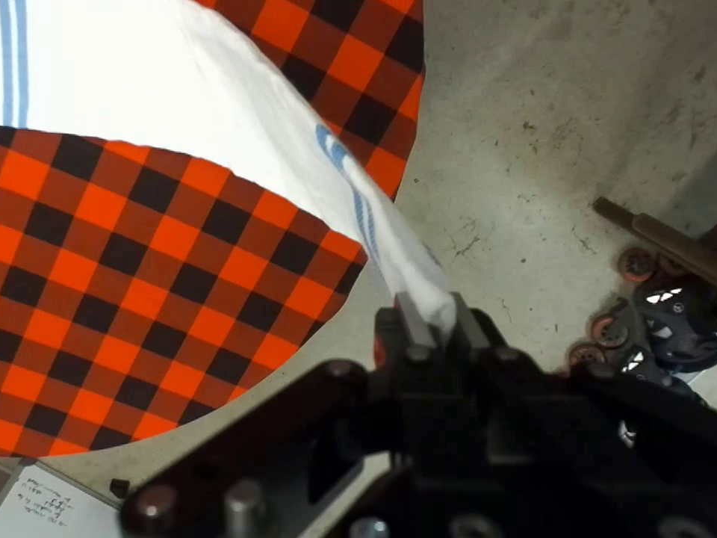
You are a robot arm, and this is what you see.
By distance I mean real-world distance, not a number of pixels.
the spot at pixel (66,514)–the spot at pixel (275,239) distance: 4.5 feet.
the spot at pixel (540,150) distance from lens: 4.5 feet.
the spot at pixel (258,440) to the spot at pixel (603,114) straight line: 4.8 feet.
depth order the spot at pixel (545,124) vs the spot at pixel (258,440) - farther: The spot at pixel (545,124).
